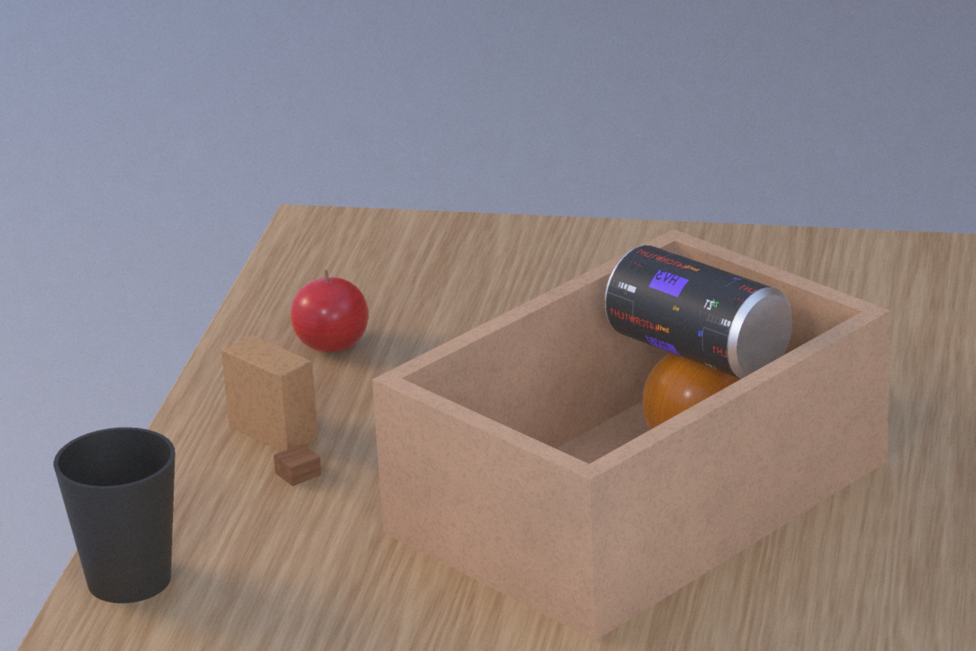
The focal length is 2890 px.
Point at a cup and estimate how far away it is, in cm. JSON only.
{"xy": [120, 510], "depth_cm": 187.2}
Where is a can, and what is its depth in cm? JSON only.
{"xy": [698, 311], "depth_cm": 195.7}
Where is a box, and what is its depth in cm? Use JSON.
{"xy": [270, 393], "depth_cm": 206.7}
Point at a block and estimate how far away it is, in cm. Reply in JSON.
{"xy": [297, 465], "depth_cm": 203.7}
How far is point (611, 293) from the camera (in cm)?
201.0
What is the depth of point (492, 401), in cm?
199.9
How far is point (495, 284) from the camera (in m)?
2.307
